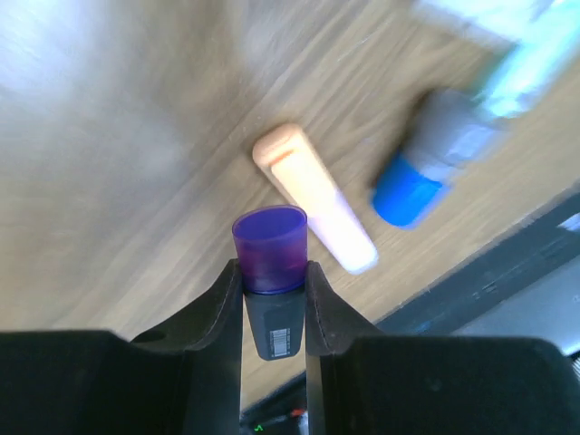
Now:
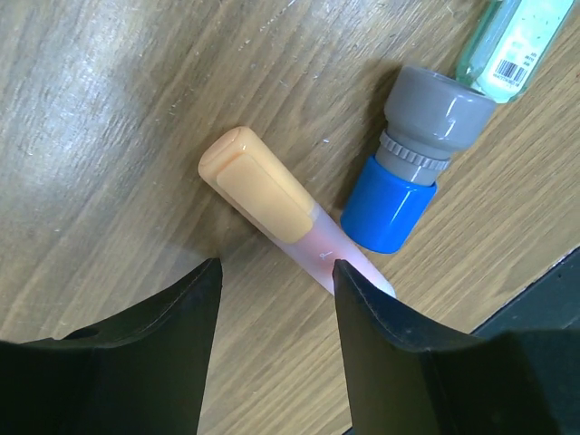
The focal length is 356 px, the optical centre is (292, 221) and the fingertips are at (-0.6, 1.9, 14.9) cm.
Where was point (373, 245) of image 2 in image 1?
[389, 218]
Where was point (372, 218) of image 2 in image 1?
[394, 200]
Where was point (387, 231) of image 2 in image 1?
[401, 209]
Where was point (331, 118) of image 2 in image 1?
[374, 124]
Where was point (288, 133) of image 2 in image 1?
[339, 135]
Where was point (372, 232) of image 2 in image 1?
[390, 208]
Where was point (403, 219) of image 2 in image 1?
[416, 202]
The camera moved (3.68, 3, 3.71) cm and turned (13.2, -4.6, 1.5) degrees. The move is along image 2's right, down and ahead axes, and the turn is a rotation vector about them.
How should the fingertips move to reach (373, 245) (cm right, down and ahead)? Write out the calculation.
Same point in image 1: (389, 218)
Lens distortion: small
With the camera's turn undone = (389, 218) rotated by (-13.2, 4.6, -1.5) degrees = (424, 299)
Disparity in y = 299 - 245 = 54 px
Pixels from centre = 299 - 221 = 78 px
Depth = (focal length * move down - pixels from centre * move ahead) / disparity = (356 * 3 - 78 * 3.71) / 54 = (1068 - 289.38) / 54 = 778.62 / 54 = 14.4 cm
Right of the camera = (x - centre x) * depth / focal length = (373 - 292) * 14.4 / 356 = 3.3 cm
Down from the camera = (y - centre y) * depth / focal length = (245 - 221) * 14.4 / 356 = 1.0 cm
From the fingertips = (right, down, depth) - fingertips = (3.3, 1.0, 14.4) - (-0.6, 1.9, 14.9) = (3.9, -0.9, -0.5) cm
If I closed now, would that point be between the fingertips? maybe
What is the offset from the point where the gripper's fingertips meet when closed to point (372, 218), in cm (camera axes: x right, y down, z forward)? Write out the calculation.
Same point in image 1: (394, 200)
Lens distortion: small
With the camera's turn undone = (394, 200) rotated by (-13.2, 4.6, -1.5) degrees = (428, 280)
Disparity in y = 280 - 218 = 62 px
Pixels from centre = 280 - 221 = 59 px
Depth = (focal length * move down - pixels from centre * move ahead) / disparity = (356 * 3 - 59 * 3.71) / 62 = (1068 - 218.89) / 62 = 849.11 / 62 = 13.7 cm
Right of the camera = (x - centre x) * depth / focal length = (372 - 292) * 13.7 / 356 = 3.1 cm
Down from the camera = (y - centre y) * depth / focal length = (218 - 221) * 13.7 / 356 = -0.1 cm
From the fingertips = (right, down, depth) - fingertips = (3.1, -0.1, 13.7) - (-0.6, 1.9, 14.9) = (3.7, -2.0, -1.2) cm
If I closed now, would that point be between the fingertips? no
